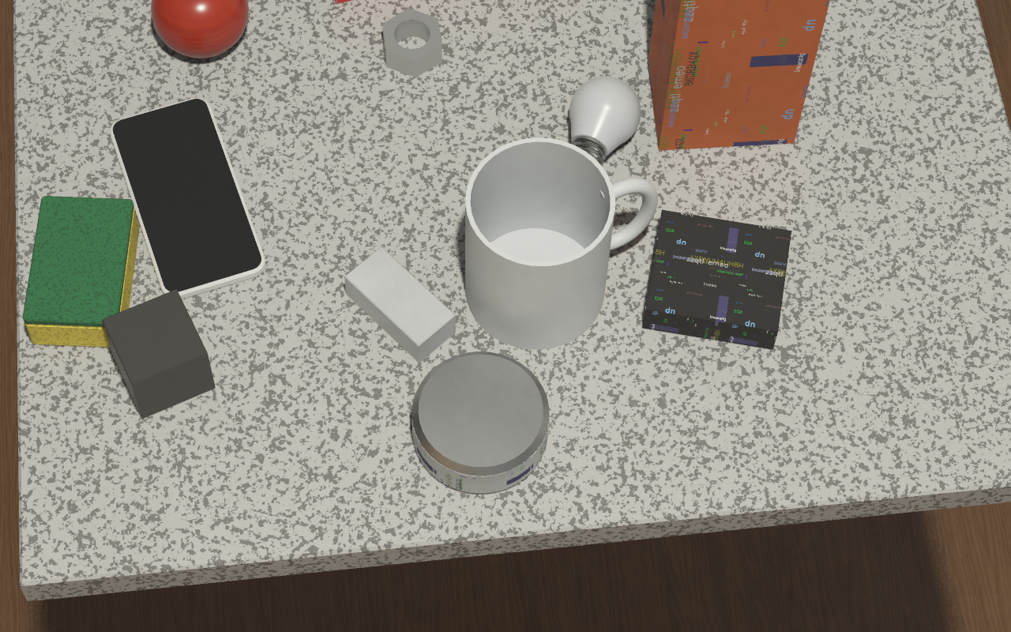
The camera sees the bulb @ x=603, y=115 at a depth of 1.4 m.
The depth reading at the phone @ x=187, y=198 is 1.4 m.
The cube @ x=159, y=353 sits 1.3 m from the camera.
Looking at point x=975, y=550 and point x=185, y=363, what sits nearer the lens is point x=185, y=363.
